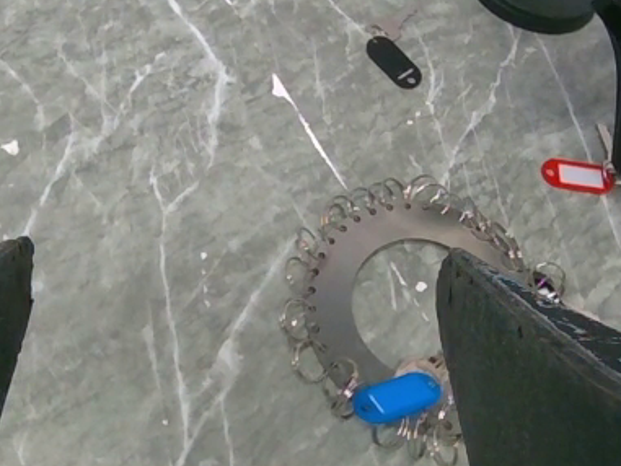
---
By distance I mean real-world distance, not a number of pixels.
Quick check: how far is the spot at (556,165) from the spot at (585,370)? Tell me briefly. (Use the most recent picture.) 42.4 cm or so.
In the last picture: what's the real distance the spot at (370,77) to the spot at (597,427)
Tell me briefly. I get 43.2 cm.
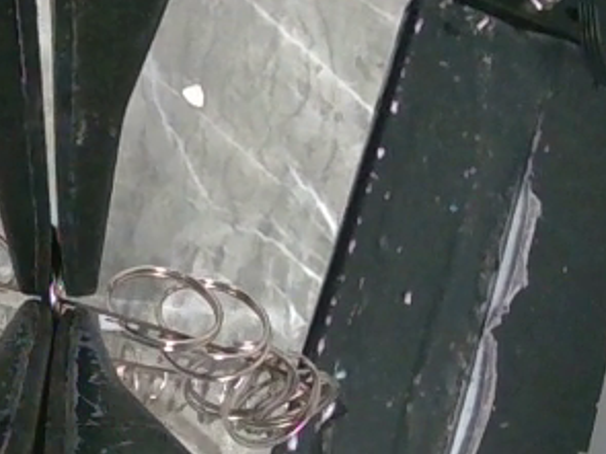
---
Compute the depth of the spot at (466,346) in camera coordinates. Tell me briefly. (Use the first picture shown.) Looks like 13.0 cm.
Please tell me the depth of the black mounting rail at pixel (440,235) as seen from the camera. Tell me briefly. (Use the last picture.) Roughly 37.9 cm.
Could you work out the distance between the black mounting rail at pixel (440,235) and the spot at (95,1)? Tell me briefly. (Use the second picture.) approx 29.1 cm
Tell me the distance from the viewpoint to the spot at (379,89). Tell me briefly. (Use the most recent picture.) 38.3 cm.
